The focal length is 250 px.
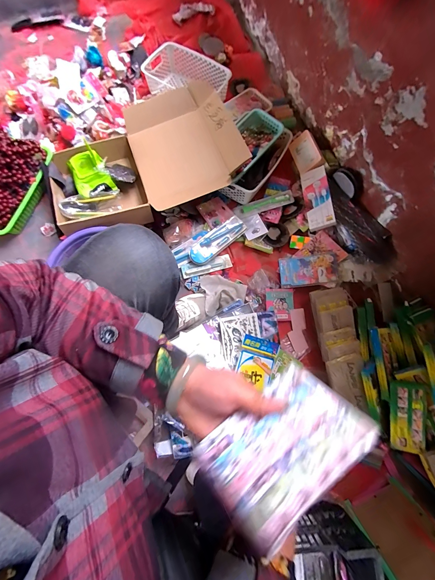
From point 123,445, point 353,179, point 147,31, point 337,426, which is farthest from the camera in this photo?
point 147,31

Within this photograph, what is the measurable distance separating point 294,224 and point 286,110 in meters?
0.470

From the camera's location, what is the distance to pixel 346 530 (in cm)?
56.4

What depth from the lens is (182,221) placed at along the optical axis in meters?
0.824

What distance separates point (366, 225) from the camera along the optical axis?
2.529 feet

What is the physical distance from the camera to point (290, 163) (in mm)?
889

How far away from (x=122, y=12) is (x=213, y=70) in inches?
24.13

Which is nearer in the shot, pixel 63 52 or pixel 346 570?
pixel 346 570

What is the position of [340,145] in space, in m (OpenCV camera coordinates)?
(0.398, -0.467, 0.807)

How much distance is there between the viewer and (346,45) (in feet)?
2.202

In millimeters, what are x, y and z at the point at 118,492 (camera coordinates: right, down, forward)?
(-90, 185, 228)

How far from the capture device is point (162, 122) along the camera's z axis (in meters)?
0.873

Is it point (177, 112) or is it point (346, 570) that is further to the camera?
point (177, 112)

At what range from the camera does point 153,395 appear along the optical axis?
0.912 ft

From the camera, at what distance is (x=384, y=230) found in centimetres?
76.7

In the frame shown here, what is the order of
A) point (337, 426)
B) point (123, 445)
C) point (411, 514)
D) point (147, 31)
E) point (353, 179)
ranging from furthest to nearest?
1. point (147, 31)
2. point (353, 179)
3. point (411, 514)
4. point (123, 445)
5. point (337, 426)

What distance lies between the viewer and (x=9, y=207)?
78.1 centimetres

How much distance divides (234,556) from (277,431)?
0.145 m

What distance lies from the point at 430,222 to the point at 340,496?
734 mm

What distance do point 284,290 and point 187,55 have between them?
97.3 cm

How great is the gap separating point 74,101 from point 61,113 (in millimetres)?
62

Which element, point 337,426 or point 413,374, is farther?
point 413,374

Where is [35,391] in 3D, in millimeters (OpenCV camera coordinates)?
(-157, 87, 216)
